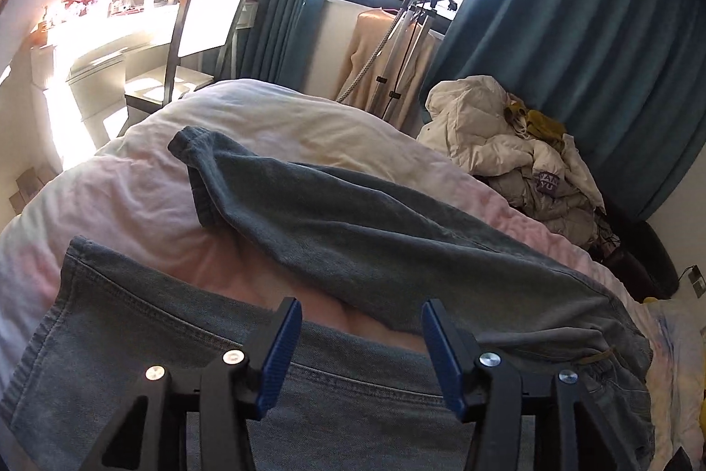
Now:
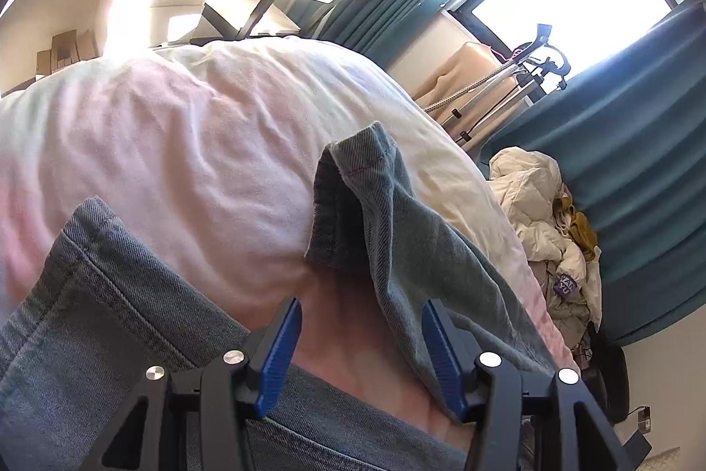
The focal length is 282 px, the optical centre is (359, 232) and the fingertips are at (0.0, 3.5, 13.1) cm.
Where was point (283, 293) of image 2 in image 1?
[195, 253]
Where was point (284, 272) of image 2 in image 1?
[192, 240]
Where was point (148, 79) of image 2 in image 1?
[91, 172]
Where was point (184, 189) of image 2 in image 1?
[126, 219]
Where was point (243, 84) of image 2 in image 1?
[146, 147]
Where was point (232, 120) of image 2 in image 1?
[143, 171]
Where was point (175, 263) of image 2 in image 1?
[129, 257]
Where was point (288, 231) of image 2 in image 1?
[191, 217]
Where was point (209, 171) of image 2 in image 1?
[137, 204]
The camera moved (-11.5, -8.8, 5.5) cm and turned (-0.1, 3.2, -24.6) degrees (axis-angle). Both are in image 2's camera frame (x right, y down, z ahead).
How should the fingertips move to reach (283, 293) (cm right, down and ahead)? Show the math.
Same point in image 1: (195, 253)
Lens distortion: too large to triangulate
Depth ≈ 16.7 cm
Right of the camera ≈ -4.7 cm
Down from the camera ≈ 3.8 cm
Offset = (right, down, depth) - fingertips = (-4.7, 3.8, 16.7) - (0.0, 3.5, 13.1) = (-4.7, 0.3, 3.6) cm
If I closed now, would that point be between the fingertips? no
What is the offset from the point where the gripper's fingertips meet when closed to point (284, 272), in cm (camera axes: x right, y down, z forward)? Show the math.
Same point in image 1: (192, 240)
Lens distortion: too large to triangulate
Depth ≈ 17.2 cm
Right of the camera = (x - centre x) · depth / focal length = (284 - 359) · 17.2 / 282 = -4.6 cm
Down from the camera = (y - centre y) · depth / focal length = (272 - 232) · 17.2 / 282 = 2.4 cm
Offset = (right, down, depth) - fingertips = (-4.6, 2.4, 17.2) - (0.0, 3.5, 13.1) = (-4.6, -1.1, 4.1) cm
If I closed now, would that point be between the fingertips? no
